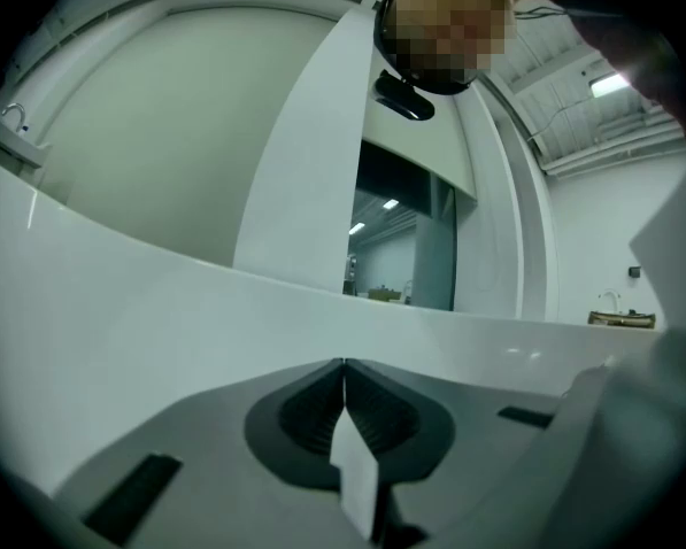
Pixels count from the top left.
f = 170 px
camera range to point column 446, row 178 (cm) ... 69.2
point column 499, row 215 distance from lens (cm) ... 75.3
range to point column 414, row 160 (cm) ... 62.1
depth reading for point column 441, row 174 (cm) ... 67.9
lens-to-point column 391, row 133 distance (cm) ... 58.2
